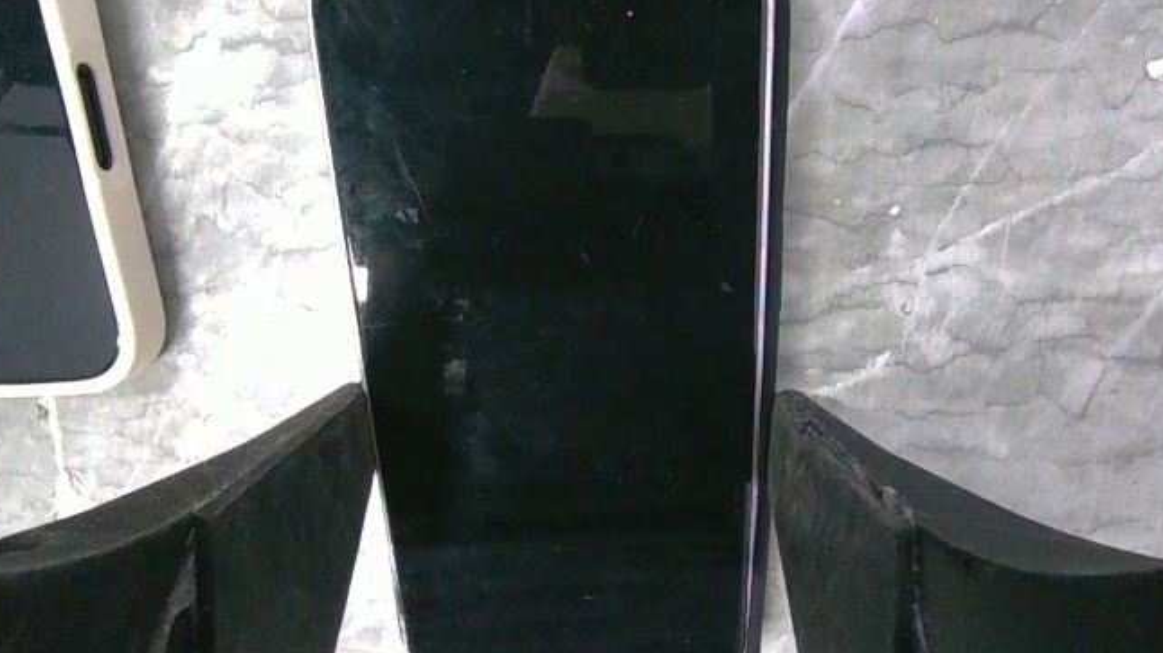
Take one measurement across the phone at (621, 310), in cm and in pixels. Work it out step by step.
Real size ≈ 7.5 cm
Endpoints: (355, 310), (778, 310)
Apparent size = 778 - 355 = 423 px
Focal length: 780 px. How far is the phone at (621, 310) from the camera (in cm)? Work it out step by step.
Distance = focal length × real size / apparent size = 780 × 7.5 / 423 = 13.8 cm
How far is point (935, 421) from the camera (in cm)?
15.2
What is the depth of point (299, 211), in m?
0.154
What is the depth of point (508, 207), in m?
0.130
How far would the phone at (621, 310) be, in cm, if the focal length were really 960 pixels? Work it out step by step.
Distance = focal length × real size / apparent size = 960 × 7.5 / 423 = 17.0 cm
